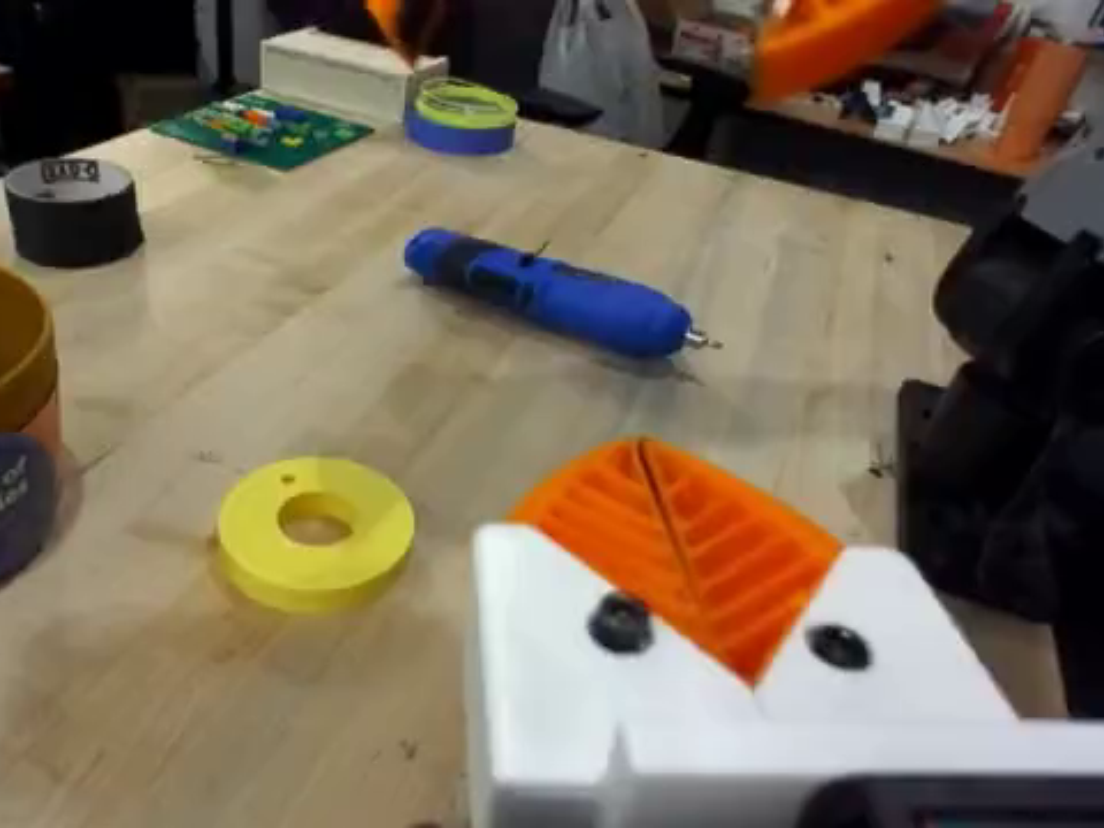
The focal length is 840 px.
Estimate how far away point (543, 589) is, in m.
0.114
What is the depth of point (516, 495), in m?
0.437
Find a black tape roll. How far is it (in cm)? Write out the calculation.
Position in the image: (74, 208)
Endpoints: (10, 221), (137, 201)
Size in the image = √((137 − 10)² + (221 − 201)²) = 129 px
True size ≈ 8.5 cm
Depth = focal length × true size / size in the image = 840 × 8.5 / 129 = 55.3 cm
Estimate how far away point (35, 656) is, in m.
0.329
